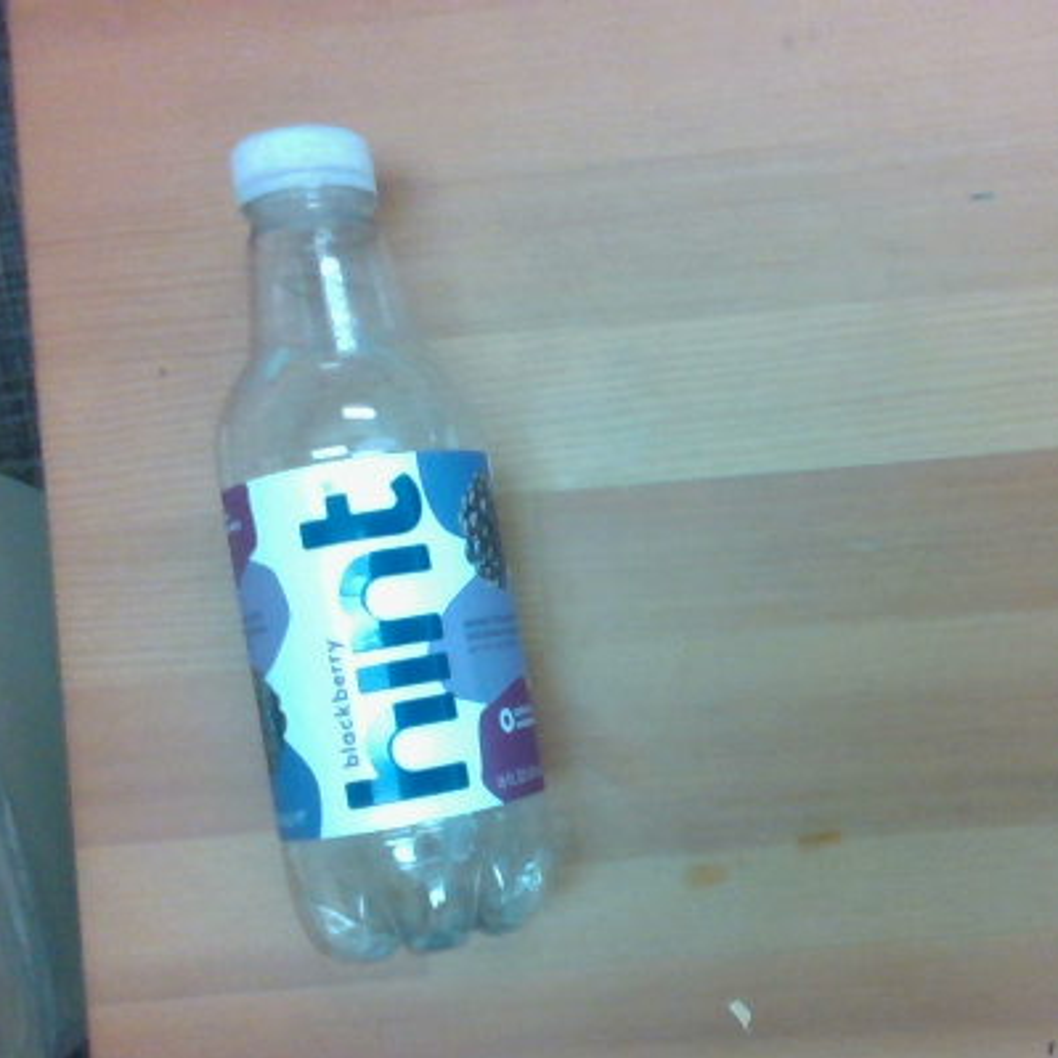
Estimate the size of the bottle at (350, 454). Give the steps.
Real size: about 19.6 cm
Edge pixels: (294, 129), (437, 946)
Size in pixels = sqrt((437 - 294)^2 + (946 - 129)^2) = 829 px
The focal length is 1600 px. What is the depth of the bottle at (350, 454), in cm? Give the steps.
Depth = focal length * real size / size in pixels = 1600 * 19.6 / 829 = 37.8 cm
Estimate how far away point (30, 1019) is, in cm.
58.2
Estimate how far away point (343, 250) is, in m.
0.394
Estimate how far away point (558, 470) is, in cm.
42.5
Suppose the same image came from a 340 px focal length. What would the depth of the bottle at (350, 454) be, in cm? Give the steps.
Depth = focal length * real size / size in pixels = 340 * 19.6 / 829 = 8.0 cm
